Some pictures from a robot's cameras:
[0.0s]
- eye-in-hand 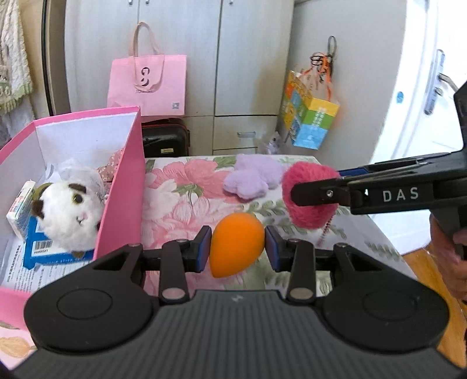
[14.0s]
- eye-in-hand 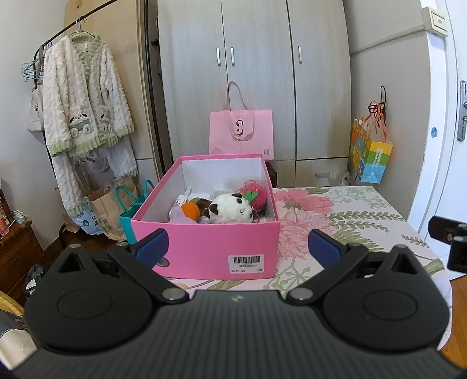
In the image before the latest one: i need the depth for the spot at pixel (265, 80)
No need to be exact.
The distance from the camera to the spot at pixel (265, 80) is 984 millimetres.
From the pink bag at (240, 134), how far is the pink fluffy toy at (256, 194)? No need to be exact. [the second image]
The distance of the pink bag at (240, 134) from the pink fluffy toy at (256, 194) is about 681 millimetres.
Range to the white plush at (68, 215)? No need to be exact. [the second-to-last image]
The range from the camera to the white plush at (68, 215) is 146 millimetres.
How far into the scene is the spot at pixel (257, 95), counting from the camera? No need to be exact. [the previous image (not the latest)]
The spot at pixel (257, 95) appears at a camera distance of 1021 millimetres.
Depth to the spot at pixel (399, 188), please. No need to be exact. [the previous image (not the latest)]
The photo places the spot at pixel (399, 188) at a depth of 85 millimetres.
